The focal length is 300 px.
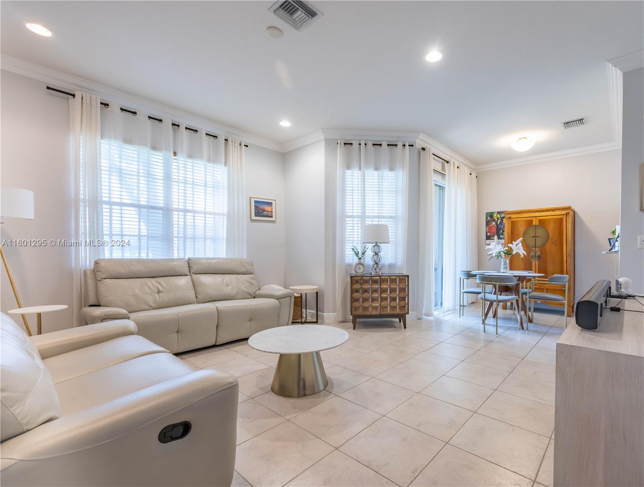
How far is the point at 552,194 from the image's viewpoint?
5.44 meters

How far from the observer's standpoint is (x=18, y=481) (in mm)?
796

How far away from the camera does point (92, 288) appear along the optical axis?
121 inches

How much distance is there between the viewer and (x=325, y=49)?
261 cm

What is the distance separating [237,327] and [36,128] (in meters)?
2.79

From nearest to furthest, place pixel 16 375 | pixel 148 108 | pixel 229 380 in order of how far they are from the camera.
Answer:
1. pixel 16 375
2. pixel 229 380
3. pixel 148 108

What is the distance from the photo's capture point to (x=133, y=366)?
167cm

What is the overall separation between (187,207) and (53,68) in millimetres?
1804

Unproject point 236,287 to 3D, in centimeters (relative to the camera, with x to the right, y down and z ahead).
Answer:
(-112, 58, 399)

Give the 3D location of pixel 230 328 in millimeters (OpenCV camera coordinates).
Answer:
(-1040, 960, 3463)

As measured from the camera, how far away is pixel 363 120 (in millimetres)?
4211

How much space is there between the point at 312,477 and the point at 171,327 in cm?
214

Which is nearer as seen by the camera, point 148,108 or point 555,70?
point 555,70

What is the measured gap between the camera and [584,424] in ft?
3.31

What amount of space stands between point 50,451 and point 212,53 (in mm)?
2905

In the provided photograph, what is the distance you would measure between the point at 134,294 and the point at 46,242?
927 millimetres

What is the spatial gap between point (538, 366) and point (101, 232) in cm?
462

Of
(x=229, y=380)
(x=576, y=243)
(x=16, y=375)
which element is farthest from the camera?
(x=576, y=243)

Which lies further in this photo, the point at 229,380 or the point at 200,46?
the point at 200,46

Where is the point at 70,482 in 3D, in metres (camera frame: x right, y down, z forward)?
(-0.72, 0.68, 0.87)

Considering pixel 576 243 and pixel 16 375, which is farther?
pixel 576 243

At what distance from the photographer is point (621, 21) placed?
2270 mm

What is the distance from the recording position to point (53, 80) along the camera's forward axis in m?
3.02
